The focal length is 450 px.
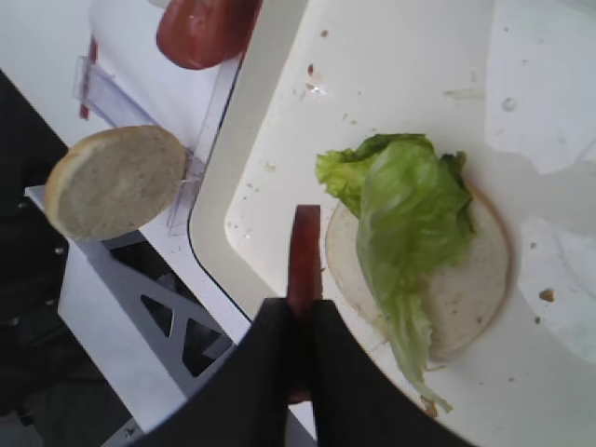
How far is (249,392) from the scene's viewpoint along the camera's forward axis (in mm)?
76

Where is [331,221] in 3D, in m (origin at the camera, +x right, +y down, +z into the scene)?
(0.017, 0.006, 0.244)

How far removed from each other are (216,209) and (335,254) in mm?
99

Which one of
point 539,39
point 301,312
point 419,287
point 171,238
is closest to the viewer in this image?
point 301,312

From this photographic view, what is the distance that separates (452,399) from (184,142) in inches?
9.26

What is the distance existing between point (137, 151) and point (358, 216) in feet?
0.493

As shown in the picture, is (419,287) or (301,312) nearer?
(301,312)

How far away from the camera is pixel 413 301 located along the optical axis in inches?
8.22

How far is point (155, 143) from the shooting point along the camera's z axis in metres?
0.291

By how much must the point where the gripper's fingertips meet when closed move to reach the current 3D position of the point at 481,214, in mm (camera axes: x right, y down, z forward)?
(76, -31, 72)

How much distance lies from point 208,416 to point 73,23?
0.408m

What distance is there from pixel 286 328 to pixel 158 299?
15.97 inches

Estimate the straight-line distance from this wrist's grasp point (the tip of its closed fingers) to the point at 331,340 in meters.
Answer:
0.027

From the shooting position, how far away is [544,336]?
0.654 feet

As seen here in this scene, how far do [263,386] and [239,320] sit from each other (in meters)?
0.260

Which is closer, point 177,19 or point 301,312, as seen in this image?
point 301,312

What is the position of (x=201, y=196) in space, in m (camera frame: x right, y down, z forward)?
(-0.064, -0.008, 0.292)

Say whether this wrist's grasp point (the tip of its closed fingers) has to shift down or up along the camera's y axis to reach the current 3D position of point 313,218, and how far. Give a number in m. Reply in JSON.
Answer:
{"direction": "up", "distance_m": 0.030}

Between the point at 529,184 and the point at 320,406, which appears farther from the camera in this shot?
the point at 529,184

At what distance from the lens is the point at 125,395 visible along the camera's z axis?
0.530 meters

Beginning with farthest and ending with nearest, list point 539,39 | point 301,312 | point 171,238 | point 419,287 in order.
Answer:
1. point 171,238
2. point 419,287
3. point 539,39
4. point 301,312

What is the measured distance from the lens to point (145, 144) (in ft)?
0.936

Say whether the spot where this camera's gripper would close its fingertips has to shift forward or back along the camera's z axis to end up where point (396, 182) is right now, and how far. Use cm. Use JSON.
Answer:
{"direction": "forward", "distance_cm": 6.7}

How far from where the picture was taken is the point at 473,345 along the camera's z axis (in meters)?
0.220

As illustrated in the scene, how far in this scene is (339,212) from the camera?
24.0 centimetres

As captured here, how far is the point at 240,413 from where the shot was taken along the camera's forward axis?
0.228ft

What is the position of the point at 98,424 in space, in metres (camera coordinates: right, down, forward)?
(-1.058, 1.124, 2.398)
